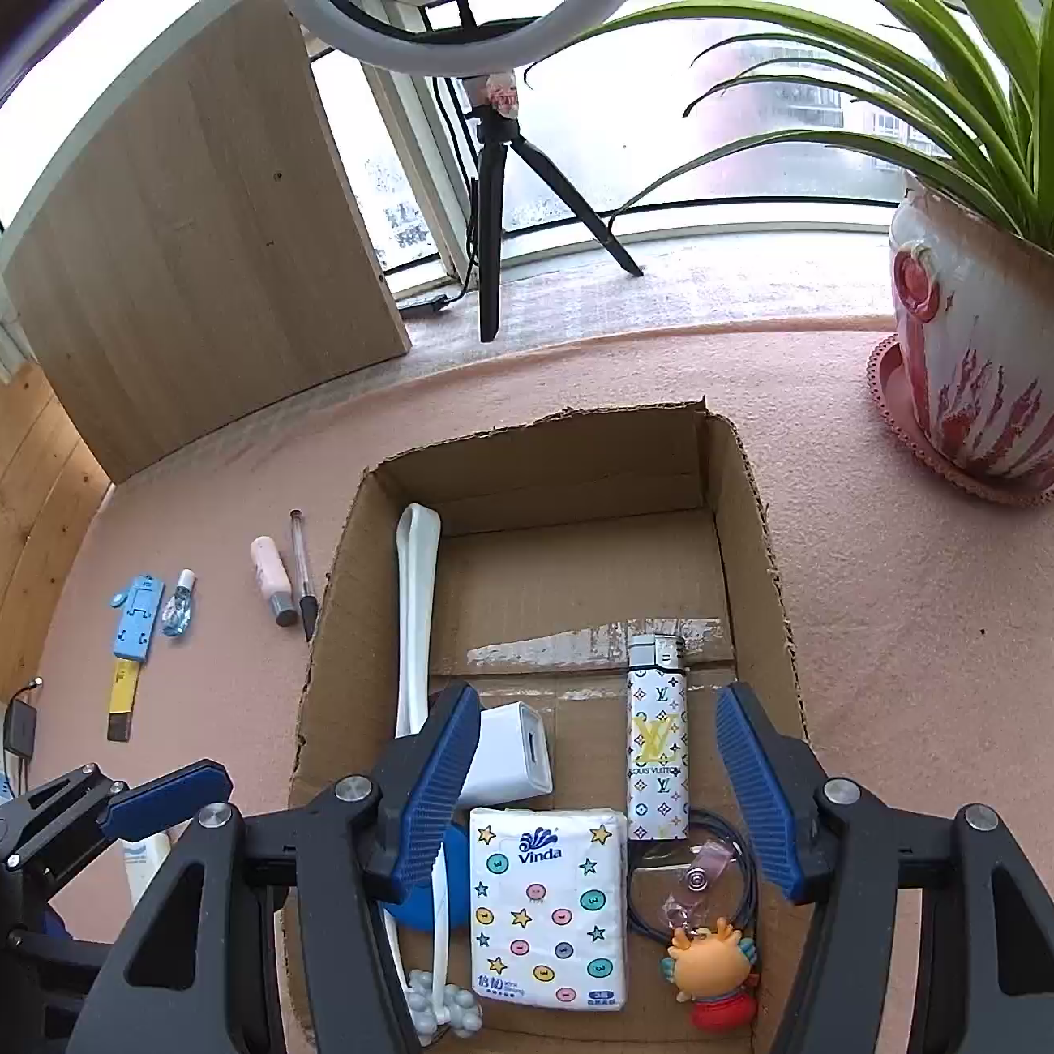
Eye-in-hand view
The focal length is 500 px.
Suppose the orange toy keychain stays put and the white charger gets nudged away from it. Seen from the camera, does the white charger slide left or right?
left

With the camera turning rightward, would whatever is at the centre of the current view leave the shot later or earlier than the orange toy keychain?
earlier

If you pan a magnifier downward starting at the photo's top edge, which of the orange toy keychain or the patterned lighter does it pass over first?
the patterned lighter

